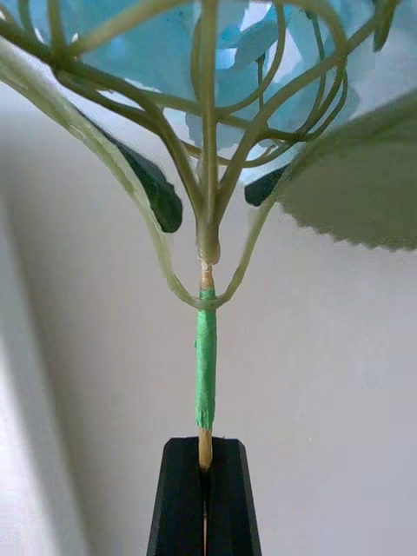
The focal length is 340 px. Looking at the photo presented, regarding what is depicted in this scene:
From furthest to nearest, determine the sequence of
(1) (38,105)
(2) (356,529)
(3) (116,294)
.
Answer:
(2) (356,529), (3) (116,294), (1) (38,105)

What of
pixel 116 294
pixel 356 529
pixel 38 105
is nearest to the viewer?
pixel 38 105

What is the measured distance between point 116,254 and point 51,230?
0.124 feet

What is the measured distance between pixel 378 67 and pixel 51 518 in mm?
339

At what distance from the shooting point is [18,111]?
171mm

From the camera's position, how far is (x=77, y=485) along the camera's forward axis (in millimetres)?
234

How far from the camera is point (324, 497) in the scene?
9.90 inches

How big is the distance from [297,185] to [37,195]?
0.14 metres

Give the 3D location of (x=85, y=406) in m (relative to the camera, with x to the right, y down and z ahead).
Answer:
(-0.078, 0.082, 0.218)

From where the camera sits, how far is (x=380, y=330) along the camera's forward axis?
0.718 ft

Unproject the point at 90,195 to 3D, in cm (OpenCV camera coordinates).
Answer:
(-6.3, -4.5, 18.6)

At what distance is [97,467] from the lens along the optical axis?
231 millimetres

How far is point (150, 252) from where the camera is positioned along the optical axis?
0.20m

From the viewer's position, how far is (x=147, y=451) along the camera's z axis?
23.0cm

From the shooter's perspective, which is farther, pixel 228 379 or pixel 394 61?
pixel 228 379

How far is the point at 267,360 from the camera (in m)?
0.22

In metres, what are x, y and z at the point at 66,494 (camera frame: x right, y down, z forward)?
(-0.096, 0.148, 0.230)

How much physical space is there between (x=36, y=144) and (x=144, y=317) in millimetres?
111

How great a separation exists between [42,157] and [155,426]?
177mm

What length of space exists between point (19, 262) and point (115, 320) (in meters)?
0.06

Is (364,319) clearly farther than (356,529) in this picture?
No

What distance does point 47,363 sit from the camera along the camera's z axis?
20.9cm
